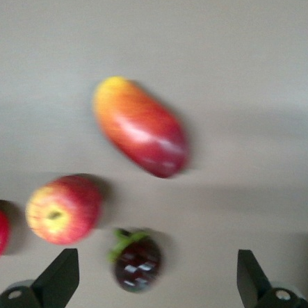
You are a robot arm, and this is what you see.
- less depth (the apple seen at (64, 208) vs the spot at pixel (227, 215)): The apple seen at (64, 208)
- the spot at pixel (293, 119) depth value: 0.29 m
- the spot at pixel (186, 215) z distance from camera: 0.32 m
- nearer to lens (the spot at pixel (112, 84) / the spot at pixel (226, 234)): The spot at pixel (112, 84)
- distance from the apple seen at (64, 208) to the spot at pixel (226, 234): 0.19 m
